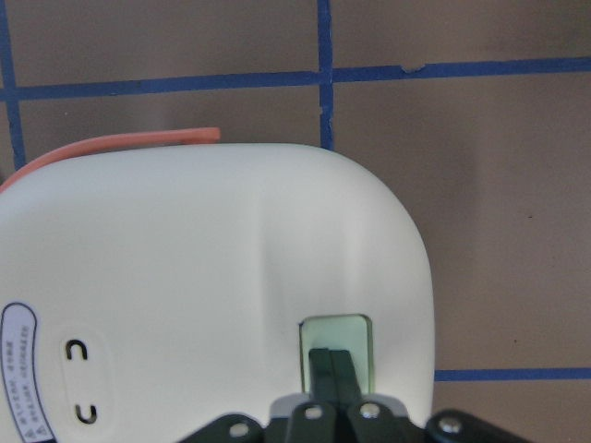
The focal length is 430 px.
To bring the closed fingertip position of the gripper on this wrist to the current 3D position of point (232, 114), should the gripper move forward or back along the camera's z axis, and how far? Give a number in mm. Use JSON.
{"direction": "forward", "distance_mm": 156}

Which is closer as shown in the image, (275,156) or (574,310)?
(275,156)

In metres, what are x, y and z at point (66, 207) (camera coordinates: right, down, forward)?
(-0.086, -0.004, 0.156)

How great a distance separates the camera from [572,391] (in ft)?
1.127

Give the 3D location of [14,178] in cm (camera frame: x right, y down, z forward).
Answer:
(-11.7, -1.6, 17.4)

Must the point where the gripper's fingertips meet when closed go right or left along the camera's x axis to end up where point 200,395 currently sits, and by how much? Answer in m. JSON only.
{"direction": "left", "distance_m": 0.048}

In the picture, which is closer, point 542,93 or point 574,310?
point 542,93

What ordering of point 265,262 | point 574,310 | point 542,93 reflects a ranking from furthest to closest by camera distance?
1. point 574,310
2. point 542,93
3. point 265,262

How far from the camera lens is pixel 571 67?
0.300 metres

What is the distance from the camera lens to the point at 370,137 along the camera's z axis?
31.5 cm

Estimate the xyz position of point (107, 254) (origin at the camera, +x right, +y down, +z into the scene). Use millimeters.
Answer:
(-71, 13, 156)

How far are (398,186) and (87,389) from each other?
23.8cm

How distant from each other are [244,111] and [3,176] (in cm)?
19.7

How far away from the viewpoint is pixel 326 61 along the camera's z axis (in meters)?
0.306

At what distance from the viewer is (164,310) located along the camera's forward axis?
0.515ft

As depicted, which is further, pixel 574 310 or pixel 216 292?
pixel 574 310

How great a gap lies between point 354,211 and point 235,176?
0.046m

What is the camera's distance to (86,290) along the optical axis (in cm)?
15.7

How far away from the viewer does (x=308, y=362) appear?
151 millimetres

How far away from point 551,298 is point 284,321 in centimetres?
26.8

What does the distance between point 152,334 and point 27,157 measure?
0.810 feet

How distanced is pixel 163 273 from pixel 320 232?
5.9 centimetres

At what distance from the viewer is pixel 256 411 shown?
6.24 inches

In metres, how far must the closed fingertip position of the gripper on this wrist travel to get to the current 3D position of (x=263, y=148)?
0.093

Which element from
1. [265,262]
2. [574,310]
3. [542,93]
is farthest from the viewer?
[574,310]

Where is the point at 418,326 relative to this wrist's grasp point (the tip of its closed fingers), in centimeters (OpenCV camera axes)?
(3.3, -2.0, 0.0)

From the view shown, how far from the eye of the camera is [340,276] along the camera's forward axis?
0.154 metres
